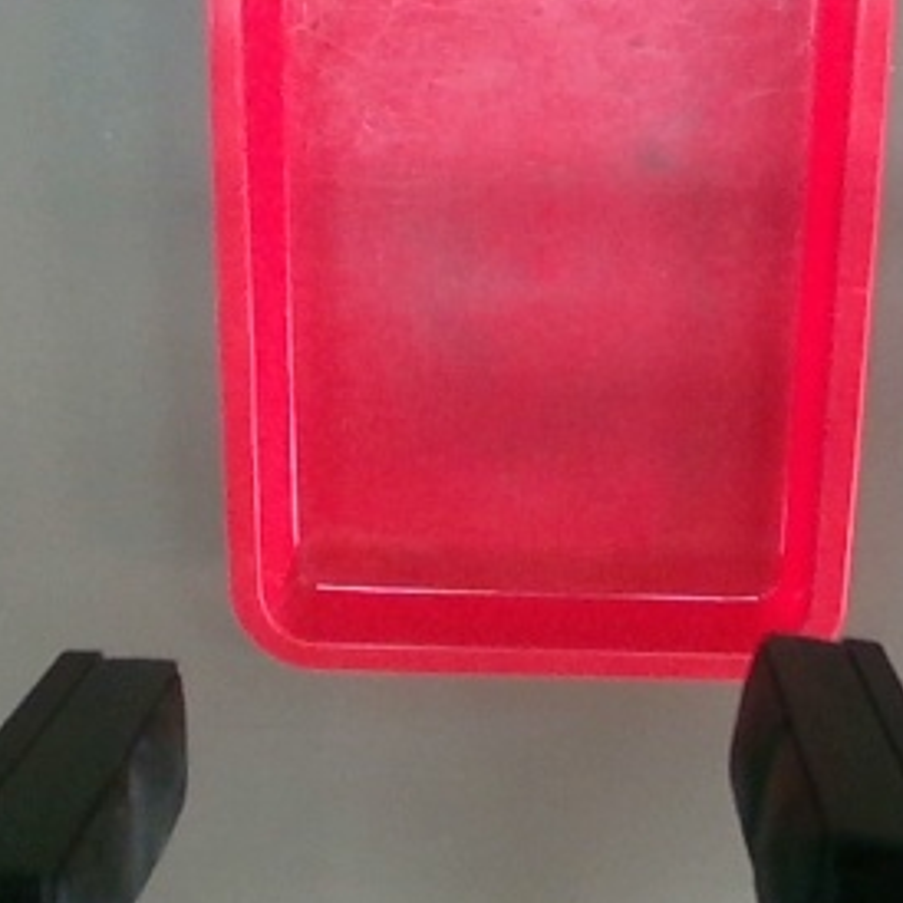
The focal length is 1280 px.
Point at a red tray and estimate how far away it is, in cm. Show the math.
Position in the image: (548, 130)
Opposite edges: (220, 272), (869, 283)
Apparent size = √((869 - 220)² + (283 - 272)²) = 649 px
Physical size ≈ 26.3 cm
Depth = focal length · physical size / apparent size = 1280 · 26.3 / 649 = 51.9 cm
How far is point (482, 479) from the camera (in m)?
0.565
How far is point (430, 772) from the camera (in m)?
0.600
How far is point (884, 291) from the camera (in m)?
0.545
